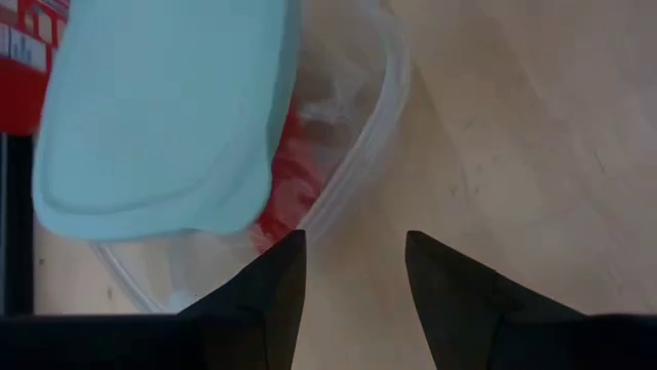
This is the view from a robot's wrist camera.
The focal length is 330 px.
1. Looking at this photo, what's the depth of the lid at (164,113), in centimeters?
12.7 centimeters
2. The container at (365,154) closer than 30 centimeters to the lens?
yes
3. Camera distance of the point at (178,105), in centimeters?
12.5 centimeters
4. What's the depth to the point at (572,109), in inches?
5.8 inches
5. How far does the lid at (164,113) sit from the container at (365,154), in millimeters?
98 millimeters
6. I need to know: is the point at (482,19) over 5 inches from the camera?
yes
